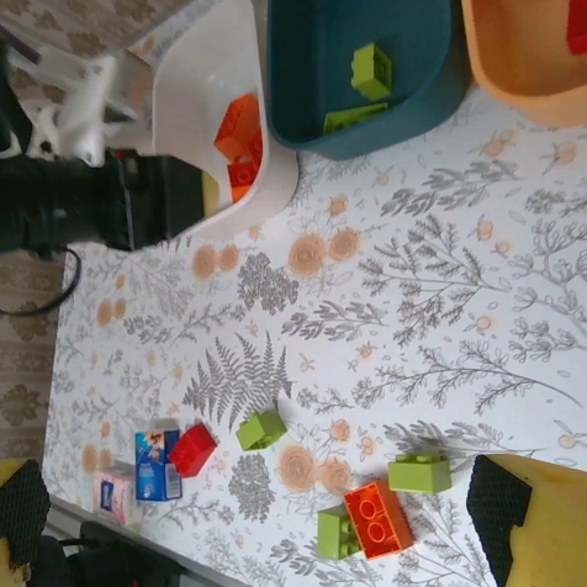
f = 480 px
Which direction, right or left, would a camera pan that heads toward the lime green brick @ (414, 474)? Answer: Right.
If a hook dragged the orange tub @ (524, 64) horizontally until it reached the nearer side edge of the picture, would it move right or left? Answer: Right.
